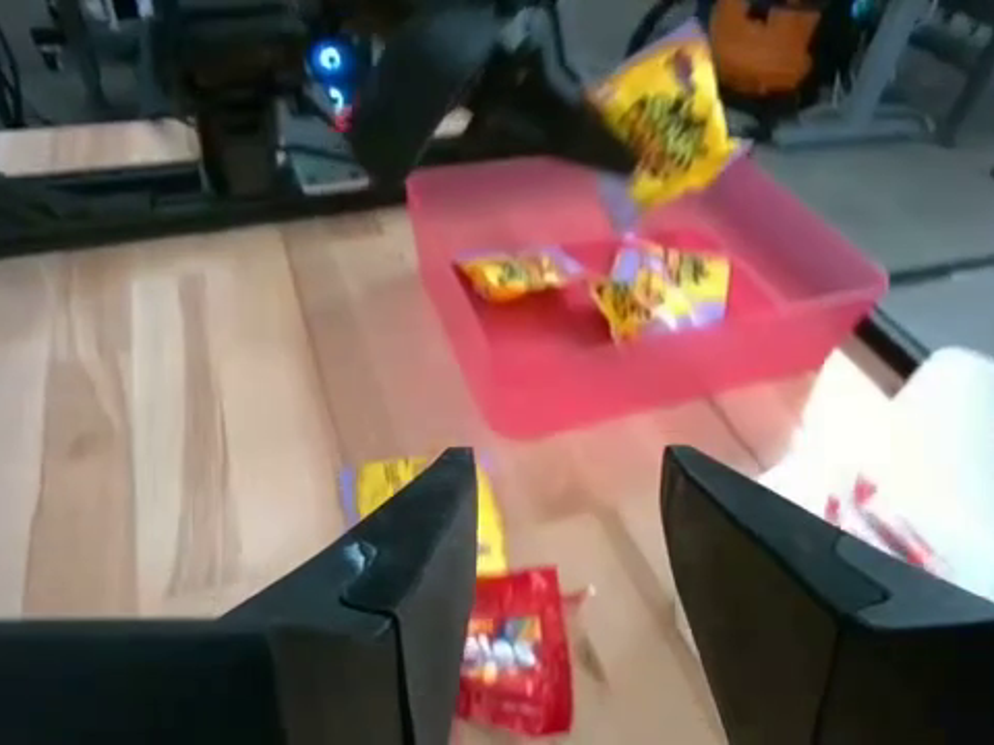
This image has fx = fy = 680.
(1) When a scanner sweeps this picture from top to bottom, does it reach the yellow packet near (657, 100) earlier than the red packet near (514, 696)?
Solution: yes
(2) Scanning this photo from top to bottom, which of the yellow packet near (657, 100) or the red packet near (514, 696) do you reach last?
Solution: the red packet
